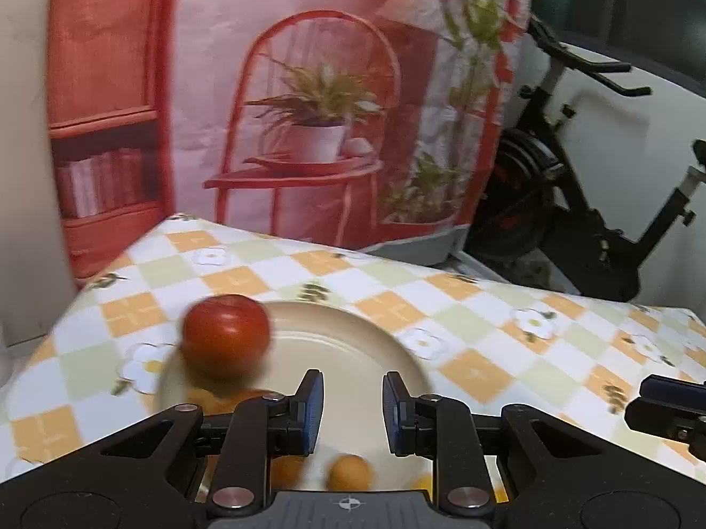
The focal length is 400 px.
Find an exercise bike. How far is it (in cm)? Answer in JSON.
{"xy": [520, 217], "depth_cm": 132.3}
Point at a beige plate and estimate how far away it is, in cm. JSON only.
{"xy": [330, 340], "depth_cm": 33.6}
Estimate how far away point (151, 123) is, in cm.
56.9
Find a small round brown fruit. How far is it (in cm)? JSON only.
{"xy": [351, 472], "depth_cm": 21.6}
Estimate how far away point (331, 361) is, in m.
0.321
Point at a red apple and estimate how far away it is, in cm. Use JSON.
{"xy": [223, 330], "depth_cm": 25.6}
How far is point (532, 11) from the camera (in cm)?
107.8
